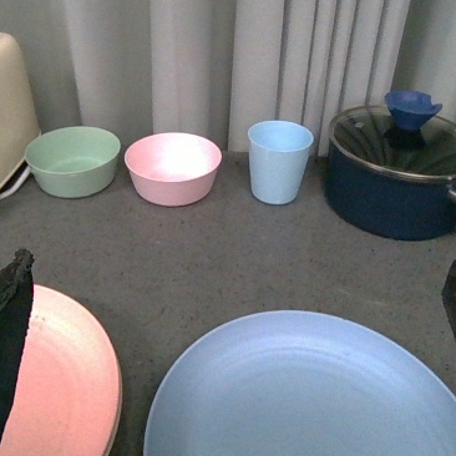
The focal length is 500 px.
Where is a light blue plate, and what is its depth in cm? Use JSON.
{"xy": [278, 381], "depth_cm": 38.6}
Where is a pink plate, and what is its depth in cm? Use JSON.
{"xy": [67, 399], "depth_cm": 36.8}
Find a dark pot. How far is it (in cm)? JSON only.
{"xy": [403, 166], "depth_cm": 51.2}
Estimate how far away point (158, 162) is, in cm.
65.7
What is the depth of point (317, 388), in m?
0.382
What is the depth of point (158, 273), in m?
0.499
